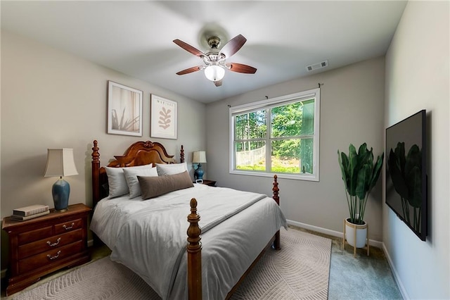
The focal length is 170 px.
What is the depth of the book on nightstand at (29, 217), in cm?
169.8
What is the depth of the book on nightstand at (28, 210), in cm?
175.4
